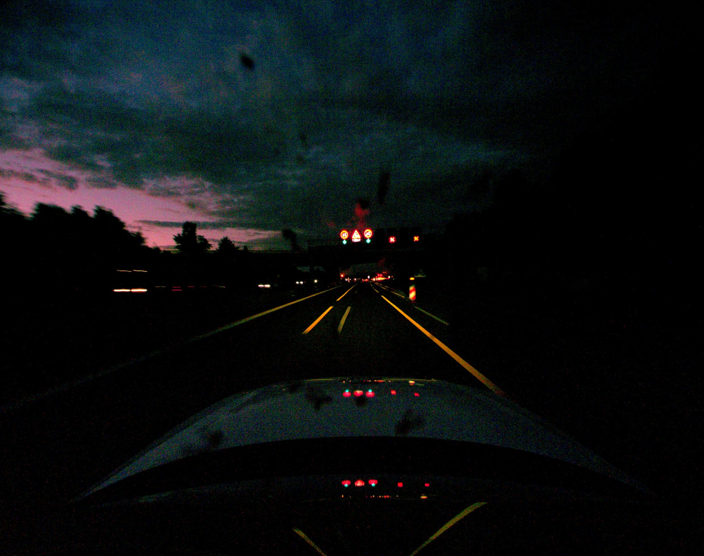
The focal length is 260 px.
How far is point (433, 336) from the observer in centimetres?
677

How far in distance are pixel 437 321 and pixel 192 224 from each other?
79.3 m

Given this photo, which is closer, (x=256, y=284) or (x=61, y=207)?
(x=61, y=207)

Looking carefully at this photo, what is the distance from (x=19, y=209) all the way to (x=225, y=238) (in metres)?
46.4

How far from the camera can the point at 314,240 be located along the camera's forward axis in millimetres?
40408

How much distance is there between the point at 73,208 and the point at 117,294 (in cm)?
2037

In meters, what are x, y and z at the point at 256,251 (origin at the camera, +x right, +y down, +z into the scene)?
(-22.29, -5.53, 58.44)

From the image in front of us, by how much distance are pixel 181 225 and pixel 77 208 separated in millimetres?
30017

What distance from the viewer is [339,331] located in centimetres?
768

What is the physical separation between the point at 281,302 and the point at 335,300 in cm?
355

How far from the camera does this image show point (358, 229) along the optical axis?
39.8m

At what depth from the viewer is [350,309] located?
12.9 metres

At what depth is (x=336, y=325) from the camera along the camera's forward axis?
853 centimetres

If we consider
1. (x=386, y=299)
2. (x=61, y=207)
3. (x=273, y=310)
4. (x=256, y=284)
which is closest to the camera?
(x=273, y=310)

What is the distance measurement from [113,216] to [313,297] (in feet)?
147

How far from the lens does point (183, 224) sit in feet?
233

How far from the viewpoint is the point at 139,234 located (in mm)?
44747

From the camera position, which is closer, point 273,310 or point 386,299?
point 273,310

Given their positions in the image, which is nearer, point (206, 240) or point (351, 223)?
point (351, 223)

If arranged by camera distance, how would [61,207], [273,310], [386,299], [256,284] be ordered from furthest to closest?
[256,284]
[61,207]
[386,299]
[273,310]

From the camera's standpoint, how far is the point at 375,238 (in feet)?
130

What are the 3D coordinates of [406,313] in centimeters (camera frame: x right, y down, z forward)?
(213, 157, 1138)

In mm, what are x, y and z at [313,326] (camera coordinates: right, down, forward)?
(-1425, 1598, 8586)
